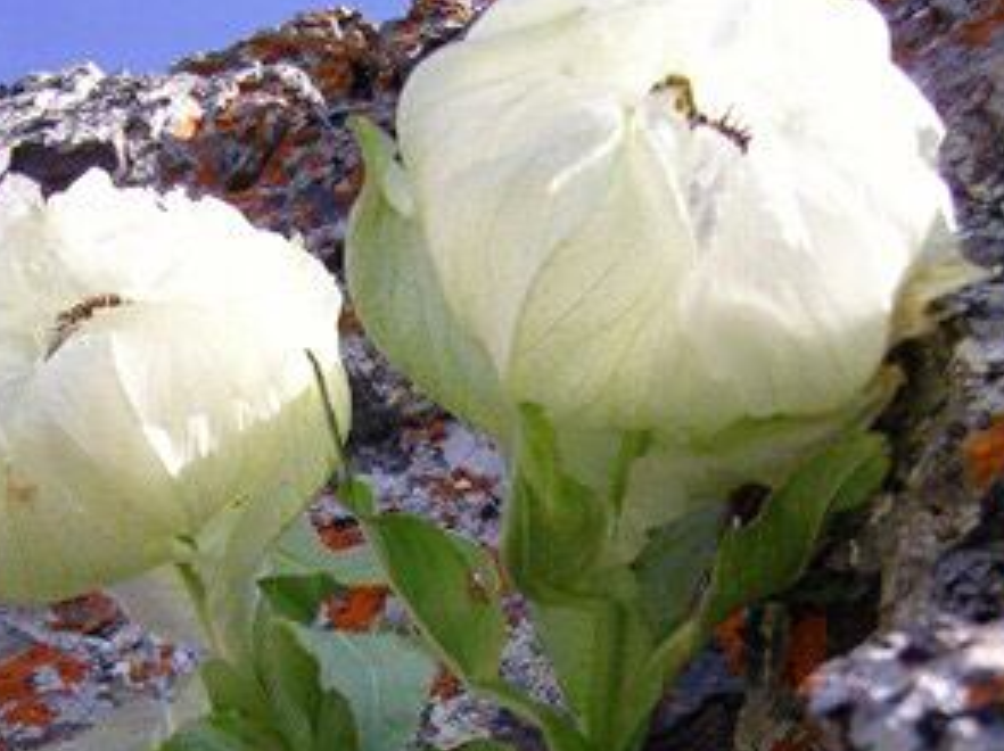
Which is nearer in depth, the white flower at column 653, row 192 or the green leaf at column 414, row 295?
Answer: the white flower
